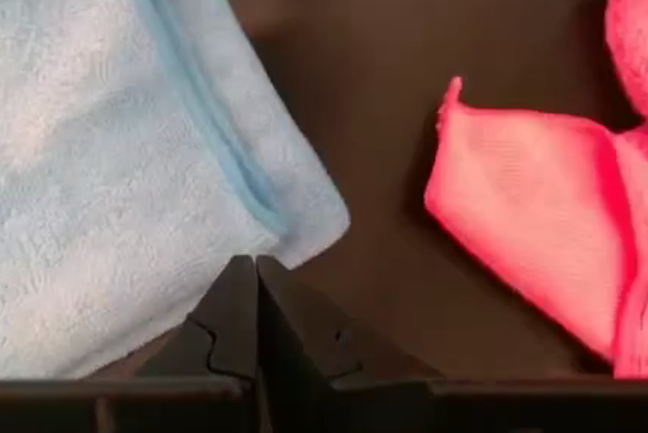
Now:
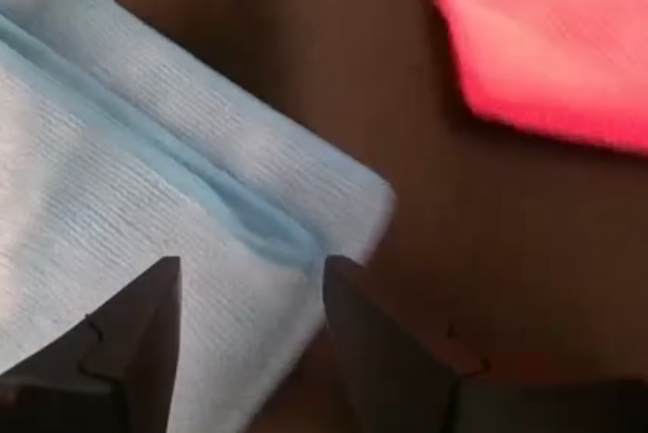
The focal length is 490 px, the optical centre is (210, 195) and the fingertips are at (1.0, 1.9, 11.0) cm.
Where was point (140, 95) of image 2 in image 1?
[210, 65]
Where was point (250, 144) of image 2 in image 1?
[271, 144]
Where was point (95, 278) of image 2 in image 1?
[110, 175]
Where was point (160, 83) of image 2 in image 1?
[227, 65]
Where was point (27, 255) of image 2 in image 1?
[65, 131]
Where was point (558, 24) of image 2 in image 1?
[501, 180]
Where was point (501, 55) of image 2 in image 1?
[458, 179]
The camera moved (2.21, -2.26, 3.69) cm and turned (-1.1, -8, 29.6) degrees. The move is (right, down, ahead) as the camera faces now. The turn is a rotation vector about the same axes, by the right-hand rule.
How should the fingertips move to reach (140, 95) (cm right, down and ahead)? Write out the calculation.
In image 1: (210, 65)
Lens distortion: small
Corrected for the turn = (210, 65) rotated by (1.1, 8, -29.6) degrees = (209, 55)
Disparity in x = 209 - 140 = 69 px
Pixels from centre = 209 - 210 = -1 px
Depth = (focal length * move right - pixels from centre * move ahead) / disparity = (490 * 2.21 - (-1) * 3.69) / 69 = (1082.9 - (-3.69)) / 69 = 1086.59 / 69 = 15.7 cm
Right of the camera = (x - centre x) * depth / focal length = (140 - 210) * 15.7 / 490 = -2.2 cm
Down from the camera = (y - centre y) * depth / focal length = (95 - 195) * 15.7 / 490 = -3.2 cm
From the fingertips = (right, down, depth) - fingertips = (-2.2, -3.2, 15.7) - (1.0, 1.9, 11.0) = (-3.2, -5.1, 4.7) cm
Between the fingers? no
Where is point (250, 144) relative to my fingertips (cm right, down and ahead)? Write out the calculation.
In image 1: (271, 144)
Lens distortion: small
Corrected for the turn = (271, 144) rotated by (1.1, 8, -29.6) degrees = (302, 92)
Disparity in x = 302 - 250 = 52 px
Pixels from centre = 302 - 210 = 92 px
Depth = (focal length * move right - pixels from centre * move ahead) / disparity = (490 * 2.21 - 92 * 3.69) / 52 = (1082.9 - 339.48) / 52 = 743.42 / 52 = 14.3 cm
Right of the camera = (x - centre x) * depth / focal length = (250 - 210) * 14.3 / 490 = 1.2 cm
Down from the camera = (y - centre y) * depth / focal length = (144 - 195) * 14.3 / 490 = -1.5 cm
From the fingertips = (right, down, depth) - fingertips = (1.2, -1.5, 14.3) - (1.0, 1.9, 11.0) = (0.2, -3.4, 3.3) cm
Between the fingers? no
